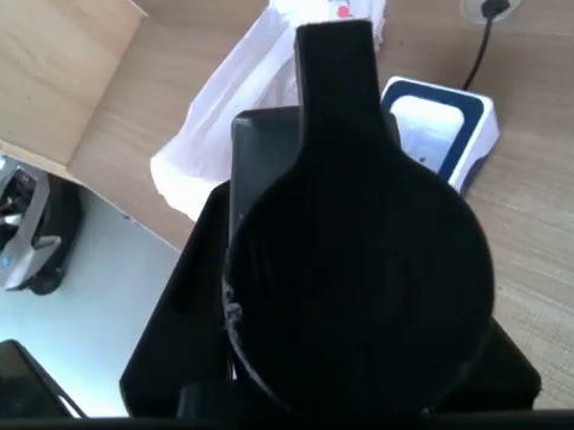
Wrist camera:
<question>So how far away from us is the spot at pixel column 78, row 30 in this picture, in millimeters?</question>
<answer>It's roughly 632 mm from the lens.</answer>
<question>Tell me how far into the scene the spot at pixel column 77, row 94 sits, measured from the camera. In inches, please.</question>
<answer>Maybe 26.6 in.</answer>
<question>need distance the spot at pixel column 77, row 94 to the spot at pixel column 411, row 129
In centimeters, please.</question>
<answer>They're about 59.7 cm apart.</answer>
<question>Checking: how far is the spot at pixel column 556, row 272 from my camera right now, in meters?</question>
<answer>About 0.297 m from the camera.</answer>
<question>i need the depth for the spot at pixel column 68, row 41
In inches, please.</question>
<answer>Maybe 24.6 in.</answer>
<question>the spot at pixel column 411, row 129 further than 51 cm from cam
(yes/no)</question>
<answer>no</answer>
